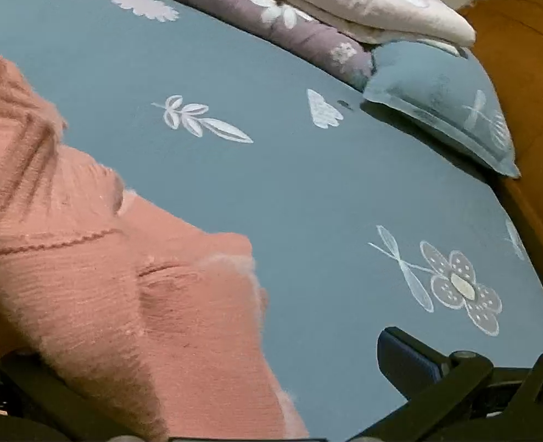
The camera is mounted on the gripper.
In this image, the depth of the teal pillow at column 443, row 98 is roughly 78.6 cm.
Seen from the camera, point column 407, row 349 lies at a depth of 11.2 cm.
Ranking point column 72, row 408 and point column 234, row 101 by depth, the farther comes out as point column 234, row 101.
From the viewpoint, point column 489, row 167 is farther than point column 222, row 180 by approximately 46.8 cm.
From the look of it, point column 423, row 262 is 49.3 cm from the camera.
Point column 183, row 86 appears at a camera distance of 50.1 cm.
From point column 489, row 167 to point column 423, row 262 it is 52.9 cm.
